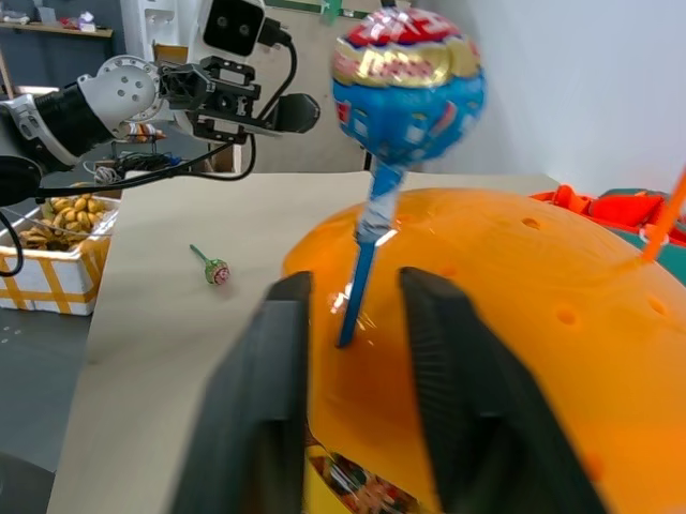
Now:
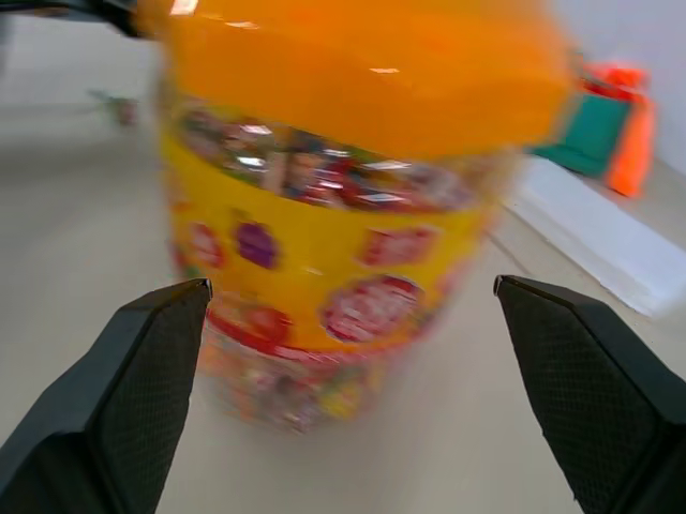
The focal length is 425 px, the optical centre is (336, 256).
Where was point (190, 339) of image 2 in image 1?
on the gripper
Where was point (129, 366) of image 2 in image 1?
on the gripper
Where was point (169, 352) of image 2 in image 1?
on the gripper
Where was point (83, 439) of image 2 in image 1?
on the gripper
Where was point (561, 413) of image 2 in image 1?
on the gripper
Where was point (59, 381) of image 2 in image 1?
on the gripper
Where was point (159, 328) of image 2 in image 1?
on the gripper
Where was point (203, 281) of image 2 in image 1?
on the gripper
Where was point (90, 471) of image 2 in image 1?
on the gripper
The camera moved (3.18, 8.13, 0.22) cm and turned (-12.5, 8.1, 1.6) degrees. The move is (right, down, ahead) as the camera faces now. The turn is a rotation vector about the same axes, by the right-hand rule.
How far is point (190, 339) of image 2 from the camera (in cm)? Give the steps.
Same point in image 1: it moves with the camera, so can't triangulate
Estimated depth ≈ 9.0 cm
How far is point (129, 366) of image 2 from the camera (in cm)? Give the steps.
Same point in image 1: it moves with the camera, so can't triangulate
Estimated depth ≈ 6.3 cm
